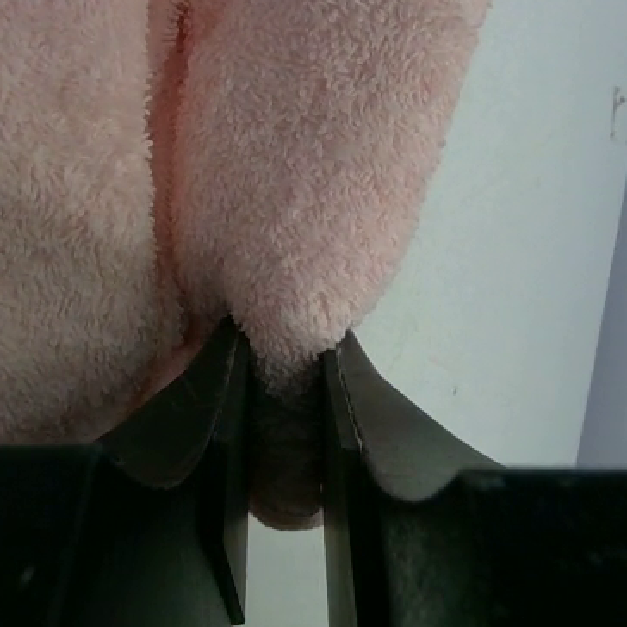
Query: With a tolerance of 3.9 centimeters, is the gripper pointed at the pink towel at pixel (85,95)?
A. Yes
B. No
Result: B
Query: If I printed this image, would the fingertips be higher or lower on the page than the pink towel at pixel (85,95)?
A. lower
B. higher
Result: A
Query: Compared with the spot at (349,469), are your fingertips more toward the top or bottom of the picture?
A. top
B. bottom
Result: A
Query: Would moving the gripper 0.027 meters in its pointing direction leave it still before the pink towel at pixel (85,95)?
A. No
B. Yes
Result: A
